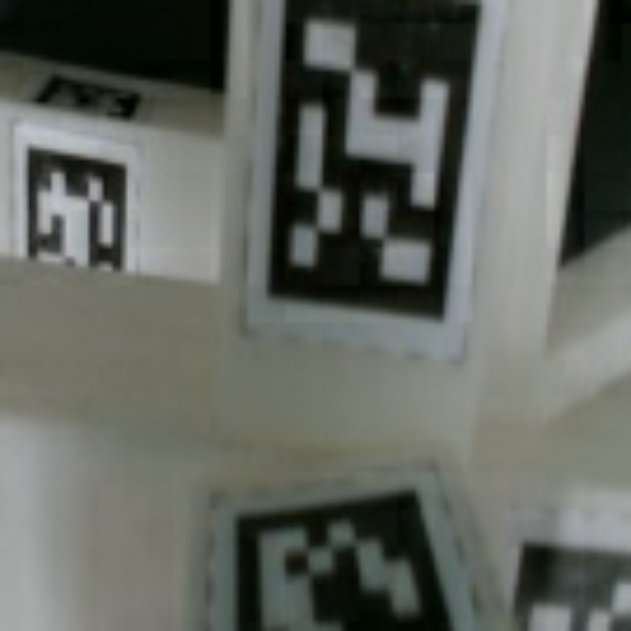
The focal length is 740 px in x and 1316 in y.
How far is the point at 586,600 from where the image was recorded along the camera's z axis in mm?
96

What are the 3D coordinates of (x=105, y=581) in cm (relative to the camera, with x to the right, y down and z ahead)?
(-2.5, 1.8, 8.7)

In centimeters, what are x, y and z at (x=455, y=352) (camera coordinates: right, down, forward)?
(1.6, 0.2, 8.7)

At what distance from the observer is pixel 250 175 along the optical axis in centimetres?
8.1

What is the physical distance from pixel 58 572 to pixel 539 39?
67mm

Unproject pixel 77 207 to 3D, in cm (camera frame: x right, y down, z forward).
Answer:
(-5.0, -1.3, 15.2)

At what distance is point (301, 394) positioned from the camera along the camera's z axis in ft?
0.284

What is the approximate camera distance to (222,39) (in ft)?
0.574

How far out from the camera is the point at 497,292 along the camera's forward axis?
95 mm

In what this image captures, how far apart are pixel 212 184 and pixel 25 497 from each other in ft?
0.253

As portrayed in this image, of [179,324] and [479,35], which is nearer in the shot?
[479,35]

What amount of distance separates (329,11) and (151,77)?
10.7cm

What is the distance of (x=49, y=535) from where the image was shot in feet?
0.279

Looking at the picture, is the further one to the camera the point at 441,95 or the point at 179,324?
the point at 179,324

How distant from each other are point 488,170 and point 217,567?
0.125ft

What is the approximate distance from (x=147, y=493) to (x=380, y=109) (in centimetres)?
3.6

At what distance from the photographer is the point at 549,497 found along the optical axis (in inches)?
3.63

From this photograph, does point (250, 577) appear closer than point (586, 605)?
Yes

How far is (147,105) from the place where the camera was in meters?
0.162

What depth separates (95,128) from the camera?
5.93 inches
